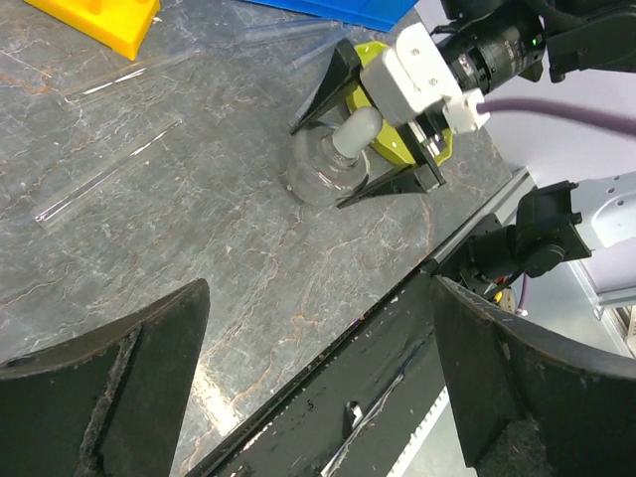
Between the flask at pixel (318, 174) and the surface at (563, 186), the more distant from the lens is the surface at (563, 186).
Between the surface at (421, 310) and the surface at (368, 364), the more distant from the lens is the surface at (421, 310).
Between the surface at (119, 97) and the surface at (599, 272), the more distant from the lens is the surface at (599, 272).
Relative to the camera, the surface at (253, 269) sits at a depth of 34.6 cm.
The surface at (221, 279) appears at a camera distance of 32.5 cm.
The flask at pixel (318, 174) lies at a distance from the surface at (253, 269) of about 10.3 cm.
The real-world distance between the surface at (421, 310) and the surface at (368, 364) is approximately 10.5 cm.
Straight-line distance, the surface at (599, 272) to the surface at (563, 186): 40.3 cm.
